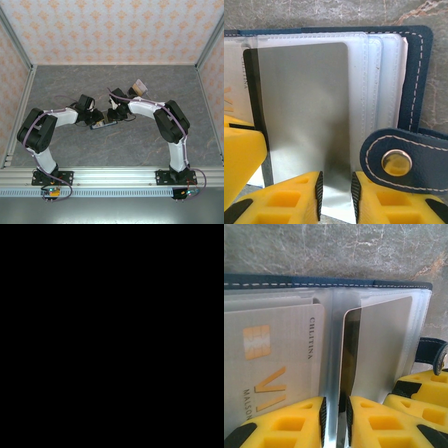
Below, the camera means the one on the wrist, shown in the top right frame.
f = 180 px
The camera's distance to the grey credit card near (x=303, y=107) comes out to 89 mm.
The z-distance from the camera to the tab clasp near (x=406, y=161) is 60 mm.
The vector from the tab clasp near (x=406, y=161) to the grey credit card near (x=303, y=107) has a length of 52 mm.
Between point (x=261, y=109) and point (x=423, y=30), the more distant from the lens is point (x=261, y=109).
The nearer to the camera, of point (x=238, y=38) and point (x=436, y=136), is point (x=436, y=136).
